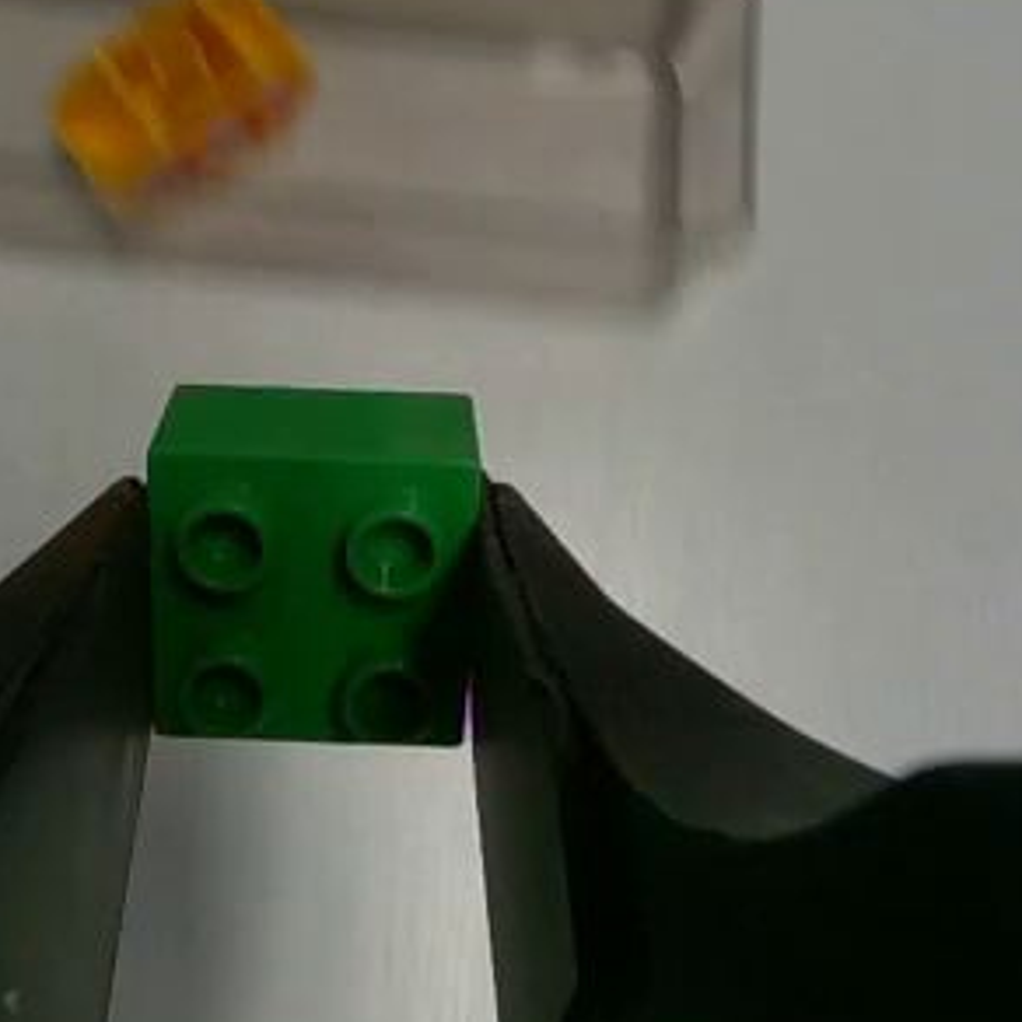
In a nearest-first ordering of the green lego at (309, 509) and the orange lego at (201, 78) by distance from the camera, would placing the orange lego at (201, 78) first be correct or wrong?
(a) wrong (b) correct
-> a
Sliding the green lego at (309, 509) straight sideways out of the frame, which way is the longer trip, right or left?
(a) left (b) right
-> b
